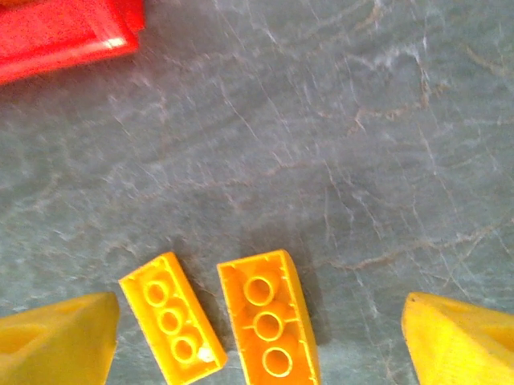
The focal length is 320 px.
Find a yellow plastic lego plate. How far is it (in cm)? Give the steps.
Location: (185, 344)
Endpoints: (145, 334), (200, 307)
Span in the image = √((200 − 145)² + (334 − 307)²) = 61 px
Physical span ≈ 3.4 cm
Distance = focal length × physical span / span in the image = 320 × 3.4 / 61 = 17.8 cm
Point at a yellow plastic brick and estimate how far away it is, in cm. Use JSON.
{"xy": [271, 328], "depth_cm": 14.2}
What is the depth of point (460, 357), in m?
0.069
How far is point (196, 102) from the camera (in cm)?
17.4
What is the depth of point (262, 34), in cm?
16.5
